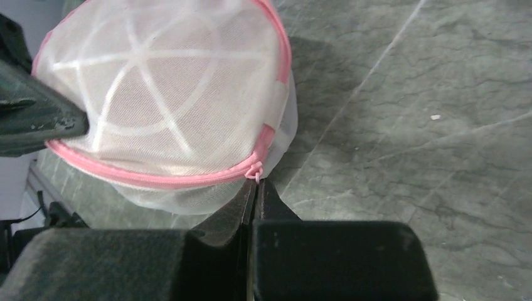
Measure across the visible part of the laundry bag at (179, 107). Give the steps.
True size ≈ 13.5 cm
Endpoints: (78, 107), (296, 107)
Size in the image = 296 - 78 = 218 px
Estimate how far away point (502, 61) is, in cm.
13.8
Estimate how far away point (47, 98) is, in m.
0.16
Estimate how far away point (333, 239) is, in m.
0.03
